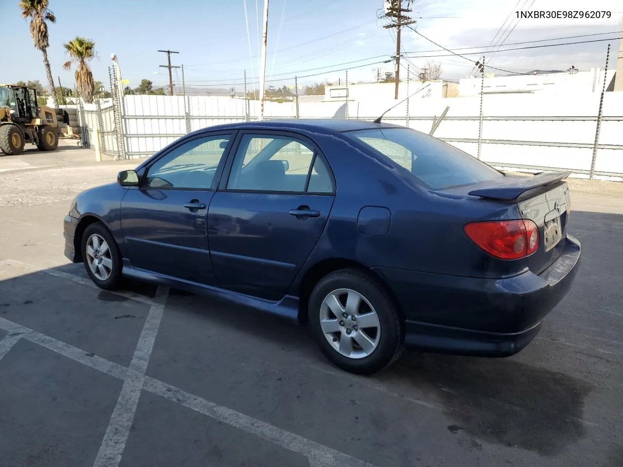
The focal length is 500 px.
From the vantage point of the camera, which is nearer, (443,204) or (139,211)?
(443,204)

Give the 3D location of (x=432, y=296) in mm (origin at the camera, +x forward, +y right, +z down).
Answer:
(2873, 695, 359)

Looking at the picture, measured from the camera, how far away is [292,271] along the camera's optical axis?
3398 mm

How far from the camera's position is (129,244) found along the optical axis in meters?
4.49

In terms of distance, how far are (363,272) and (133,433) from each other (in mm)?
1588

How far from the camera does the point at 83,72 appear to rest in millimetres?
38750

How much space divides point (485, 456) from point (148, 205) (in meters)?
3.17

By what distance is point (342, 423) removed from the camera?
2.77 m

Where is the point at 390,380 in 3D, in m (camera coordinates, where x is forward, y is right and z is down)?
(3.23, 0.51, 0.95)

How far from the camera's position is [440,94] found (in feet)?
122

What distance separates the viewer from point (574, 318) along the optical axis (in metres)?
4.15

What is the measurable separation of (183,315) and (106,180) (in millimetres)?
10715

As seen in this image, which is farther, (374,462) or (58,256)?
(58,256)

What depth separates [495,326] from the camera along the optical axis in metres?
2.75

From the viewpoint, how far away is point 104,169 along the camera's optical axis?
17031 mm

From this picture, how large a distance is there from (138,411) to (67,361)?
92cm

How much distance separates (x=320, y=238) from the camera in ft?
10.6

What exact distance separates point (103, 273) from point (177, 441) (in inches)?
104

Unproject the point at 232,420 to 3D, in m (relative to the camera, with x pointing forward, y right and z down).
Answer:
(2.79, -0.44, 1.04)

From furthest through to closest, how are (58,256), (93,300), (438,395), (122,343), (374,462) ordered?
(58,256)
(93,300)
(122,343)
(438,395)
(374,462)

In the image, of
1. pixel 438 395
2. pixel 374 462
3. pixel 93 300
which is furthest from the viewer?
pixel 93 300

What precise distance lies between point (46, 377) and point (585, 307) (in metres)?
4.29

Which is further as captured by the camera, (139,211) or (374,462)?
(139,211)
